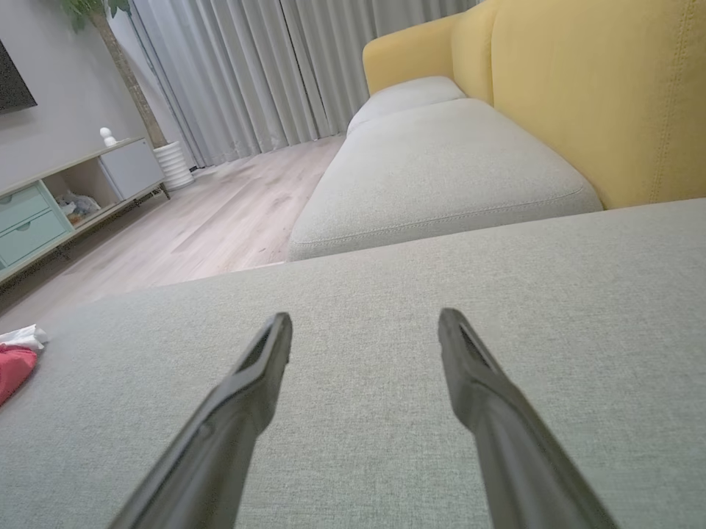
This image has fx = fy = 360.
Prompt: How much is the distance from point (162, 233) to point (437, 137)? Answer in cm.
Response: 187.1 centimeters

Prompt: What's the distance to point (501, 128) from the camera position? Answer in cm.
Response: 91.8 centimeters

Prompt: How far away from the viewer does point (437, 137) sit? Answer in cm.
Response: 95.7 centimeters

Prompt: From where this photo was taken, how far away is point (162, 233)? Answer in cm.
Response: 223.0 centimeters

